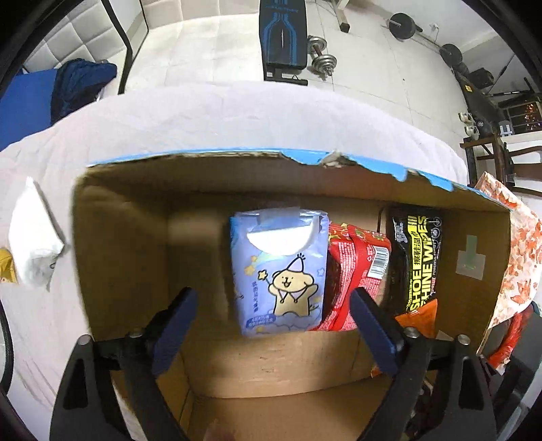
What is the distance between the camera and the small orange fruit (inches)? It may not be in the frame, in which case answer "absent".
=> absent
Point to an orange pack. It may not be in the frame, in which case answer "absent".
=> (416, 315)
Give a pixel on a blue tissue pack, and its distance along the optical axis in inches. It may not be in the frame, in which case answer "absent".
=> (279, 271), 5.8 inches
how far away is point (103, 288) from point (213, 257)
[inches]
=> 4.0 inches
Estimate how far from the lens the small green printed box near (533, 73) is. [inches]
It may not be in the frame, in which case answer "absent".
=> absent
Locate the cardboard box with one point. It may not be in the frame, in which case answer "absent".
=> (122, 271)
